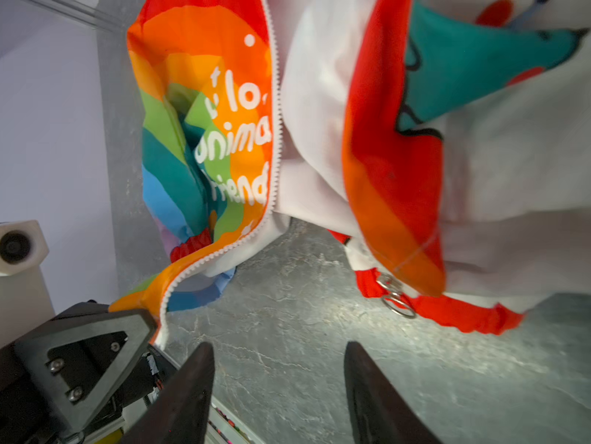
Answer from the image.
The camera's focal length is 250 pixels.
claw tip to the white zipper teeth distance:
10.5 centimeters
